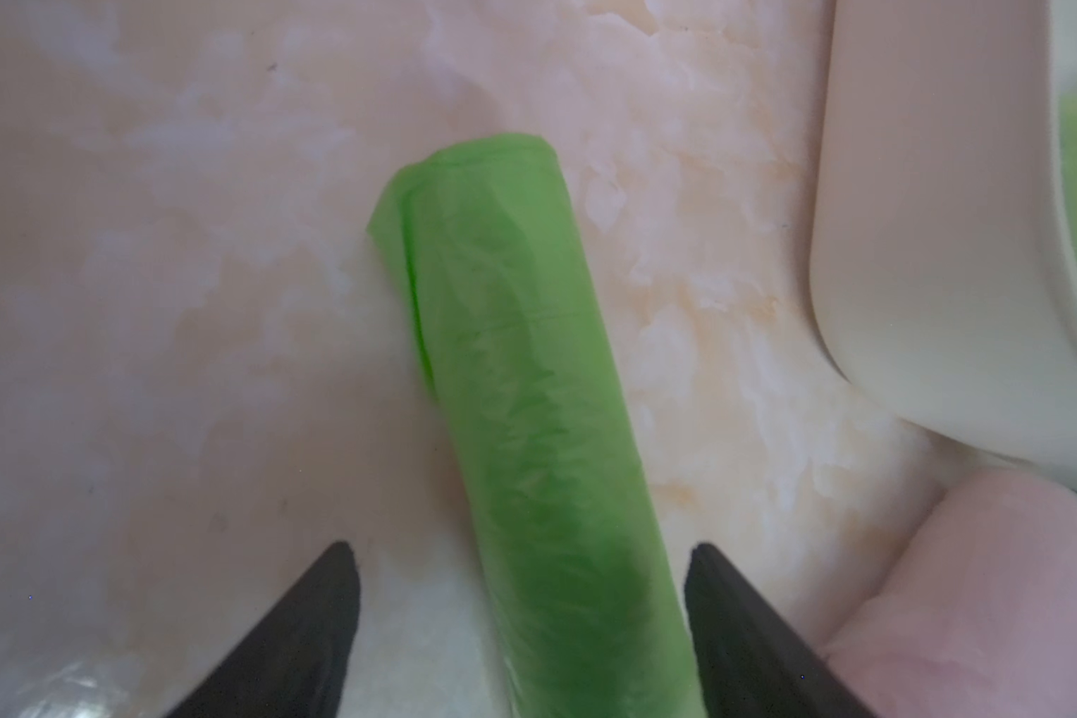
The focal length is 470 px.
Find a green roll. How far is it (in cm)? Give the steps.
Pixel: (473, 229)
Opposite edges: (461, 469), (628, 419)
Apparent size = sqrt((628 - 461)^2 + (469 - 419)^2) = 174 px
Real size: about 3.9 cm
Depth = focal length * real size / apparent size = 470 * 3.9 / 174 = 10.5 cm
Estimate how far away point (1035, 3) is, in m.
0.13
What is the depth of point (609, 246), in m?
0.16
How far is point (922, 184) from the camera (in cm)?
14.2
